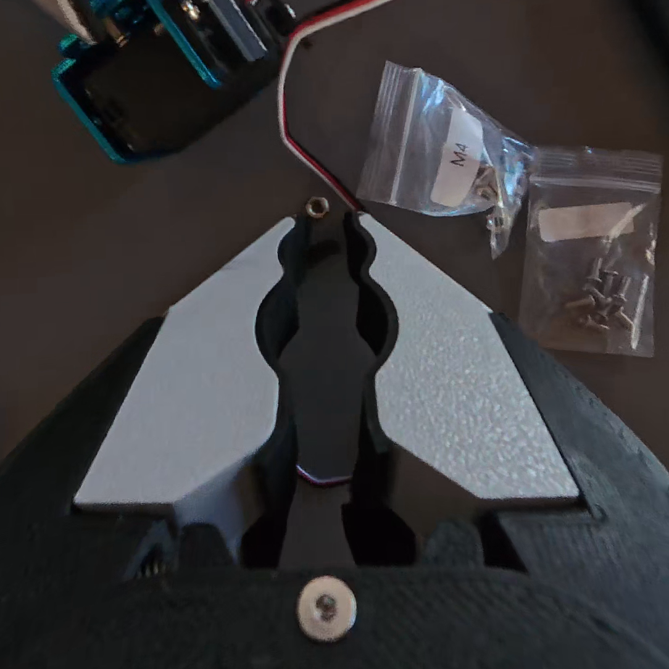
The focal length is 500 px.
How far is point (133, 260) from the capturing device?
5.98 inches

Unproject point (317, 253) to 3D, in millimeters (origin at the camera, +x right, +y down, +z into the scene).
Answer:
(-5, -27, 152)

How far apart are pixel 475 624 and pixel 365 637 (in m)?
0.011

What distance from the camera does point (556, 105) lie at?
0.151 m

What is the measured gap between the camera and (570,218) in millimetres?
152

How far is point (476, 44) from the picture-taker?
149 mm

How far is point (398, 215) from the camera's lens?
0.152 metres

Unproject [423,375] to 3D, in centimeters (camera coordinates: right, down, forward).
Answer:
(1.5, 0.6, 8.4)

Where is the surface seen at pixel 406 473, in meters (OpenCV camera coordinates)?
(0.010, 0.018, 0.073)

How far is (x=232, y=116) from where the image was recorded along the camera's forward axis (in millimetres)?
149

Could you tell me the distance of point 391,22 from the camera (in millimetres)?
148

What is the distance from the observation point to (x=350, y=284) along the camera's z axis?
0.154 metres

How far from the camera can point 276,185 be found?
0.495ft
